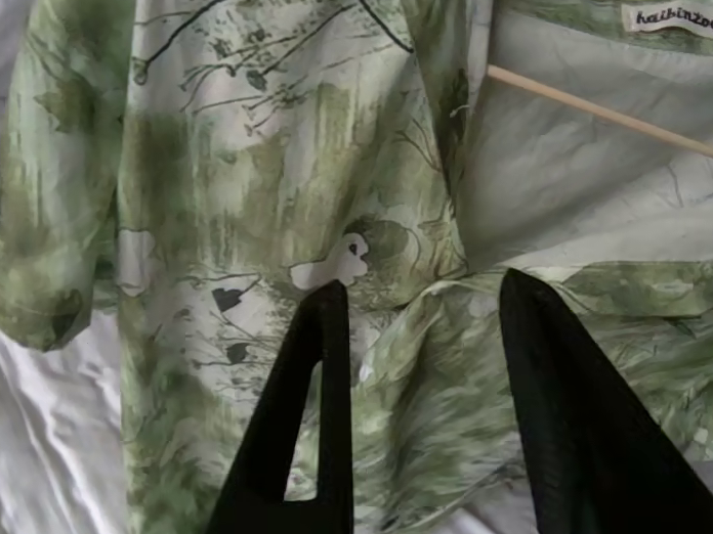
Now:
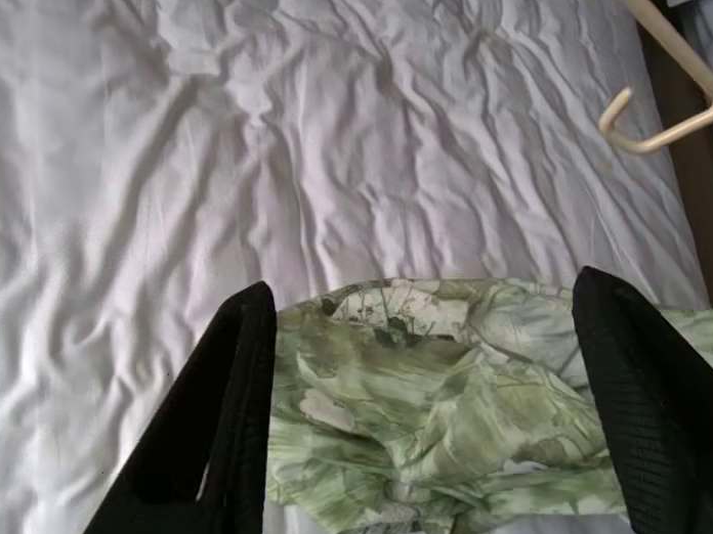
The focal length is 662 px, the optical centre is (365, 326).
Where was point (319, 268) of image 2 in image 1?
[56, 458]
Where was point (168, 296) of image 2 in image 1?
out of view
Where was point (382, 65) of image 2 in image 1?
hidden
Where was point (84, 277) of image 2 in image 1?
out of view
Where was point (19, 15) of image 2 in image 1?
out of view
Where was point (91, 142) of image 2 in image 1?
out of view
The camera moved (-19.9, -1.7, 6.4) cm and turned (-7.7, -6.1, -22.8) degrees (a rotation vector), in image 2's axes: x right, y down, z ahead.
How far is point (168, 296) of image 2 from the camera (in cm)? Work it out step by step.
Match in image 1: out of view, so can't triangulate
Depth by eye ≈ 53.0 cm
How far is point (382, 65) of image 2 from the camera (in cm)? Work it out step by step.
Match in image 1: hidden, so can't triangulate
Depth by eye ≈ 70.7 cm
